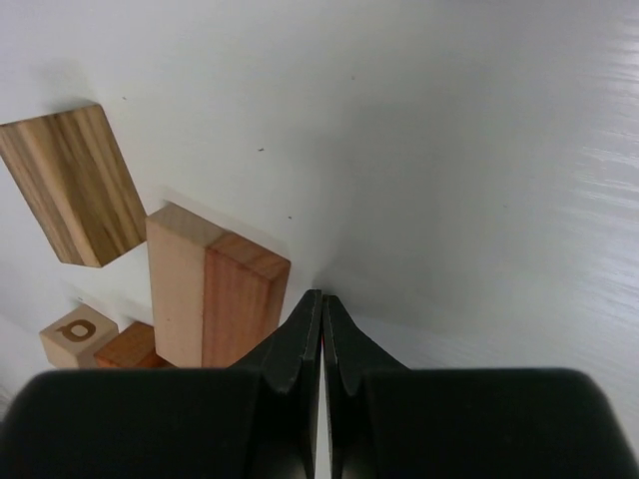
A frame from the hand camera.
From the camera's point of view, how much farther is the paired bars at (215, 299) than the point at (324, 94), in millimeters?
47 mm

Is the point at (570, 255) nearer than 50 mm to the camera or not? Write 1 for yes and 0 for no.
0

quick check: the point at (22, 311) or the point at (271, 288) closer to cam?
the point at (271, 288)

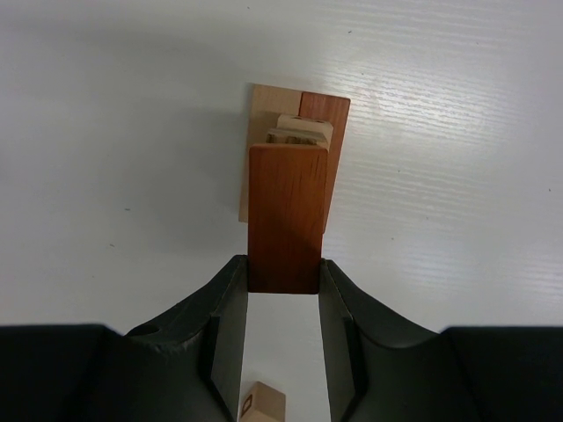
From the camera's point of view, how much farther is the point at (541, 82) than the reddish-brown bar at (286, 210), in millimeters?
80 mm

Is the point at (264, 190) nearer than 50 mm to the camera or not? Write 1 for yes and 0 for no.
0

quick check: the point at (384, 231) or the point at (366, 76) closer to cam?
the point at (366, 76)

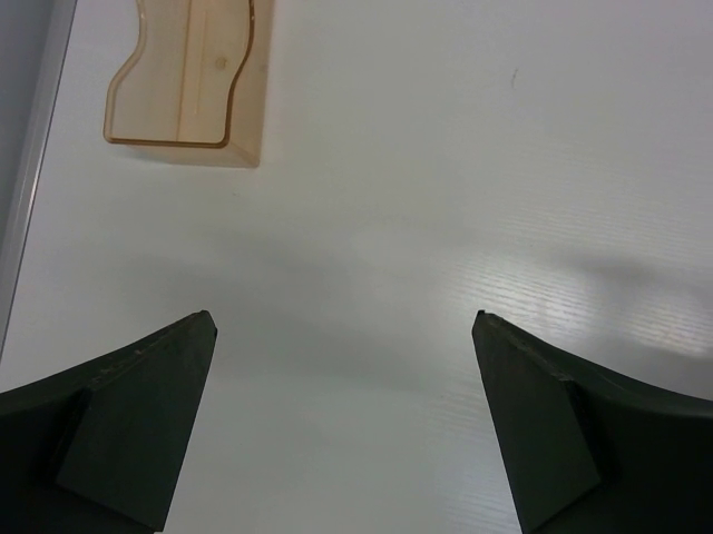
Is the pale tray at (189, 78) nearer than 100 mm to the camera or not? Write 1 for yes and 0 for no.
0

